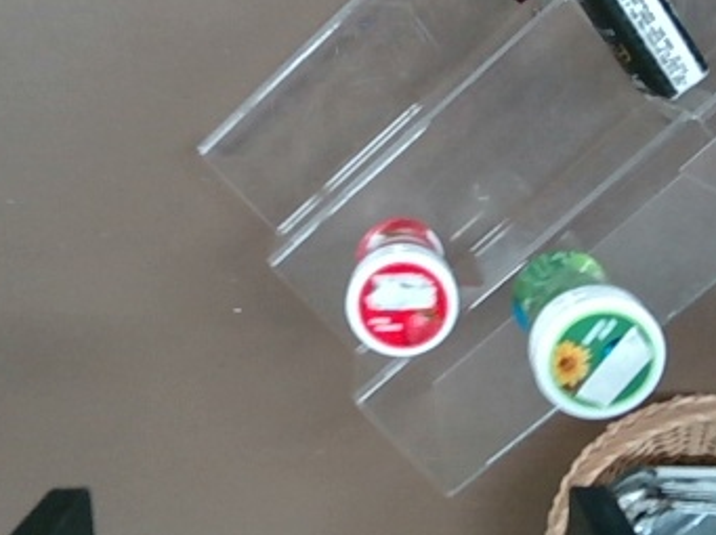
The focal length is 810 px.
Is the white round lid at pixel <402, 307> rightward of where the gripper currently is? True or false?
True.

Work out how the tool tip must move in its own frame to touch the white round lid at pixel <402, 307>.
Right: 0.016 meters / down: 0.023 meters / forward: 0.240 meters.

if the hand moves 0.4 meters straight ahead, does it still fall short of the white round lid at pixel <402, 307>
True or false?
False.

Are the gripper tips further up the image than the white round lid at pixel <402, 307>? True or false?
False.

